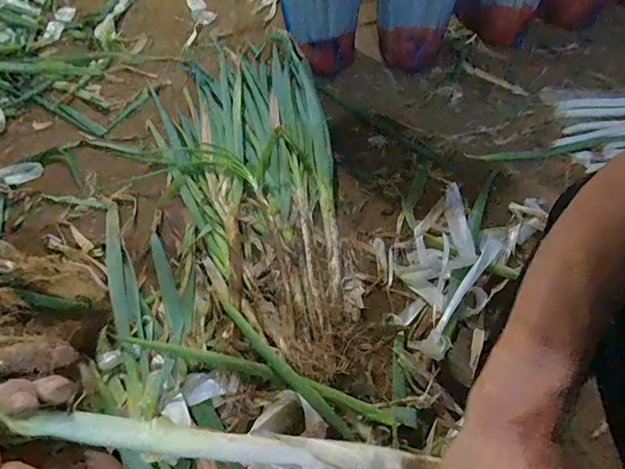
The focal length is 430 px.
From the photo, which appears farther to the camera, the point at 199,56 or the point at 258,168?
the point at 199,56

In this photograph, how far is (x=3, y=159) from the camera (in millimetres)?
1204

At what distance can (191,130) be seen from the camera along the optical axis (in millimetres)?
1187

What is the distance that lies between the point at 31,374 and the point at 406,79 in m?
1.168

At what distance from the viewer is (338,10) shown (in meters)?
1.206

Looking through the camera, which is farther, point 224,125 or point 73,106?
point 73,106

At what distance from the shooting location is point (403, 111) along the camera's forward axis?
128.6cm

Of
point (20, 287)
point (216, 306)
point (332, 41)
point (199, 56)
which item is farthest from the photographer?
point (199, 56)

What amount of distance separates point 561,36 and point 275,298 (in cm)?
137.8

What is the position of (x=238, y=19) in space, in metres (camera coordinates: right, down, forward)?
(-0.256, -0.744, 1.482)

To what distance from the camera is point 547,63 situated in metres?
1.604

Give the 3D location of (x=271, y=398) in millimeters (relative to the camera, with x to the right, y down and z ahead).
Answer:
(-74, 294, 770)

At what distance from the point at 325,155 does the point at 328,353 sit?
1.595 feet

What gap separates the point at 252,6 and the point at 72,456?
169.3 cm

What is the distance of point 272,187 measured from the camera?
3.356ft

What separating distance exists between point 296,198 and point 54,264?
0.534 m

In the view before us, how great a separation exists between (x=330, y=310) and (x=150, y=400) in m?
0.364

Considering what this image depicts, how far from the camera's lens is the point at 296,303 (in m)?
0.877

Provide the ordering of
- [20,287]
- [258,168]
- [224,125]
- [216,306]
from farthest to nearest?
[224,125], [258,168], [216,306], [20,287]

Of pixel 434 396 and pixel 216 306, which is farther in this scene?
pixel 216 306

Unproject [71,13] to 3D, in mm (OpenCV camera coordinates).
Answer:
(-925, -849, 1645)

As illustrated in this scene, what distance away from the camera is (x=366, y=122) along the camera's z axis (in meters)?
1.192

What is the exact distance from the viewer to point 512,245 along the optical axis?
0.964 m
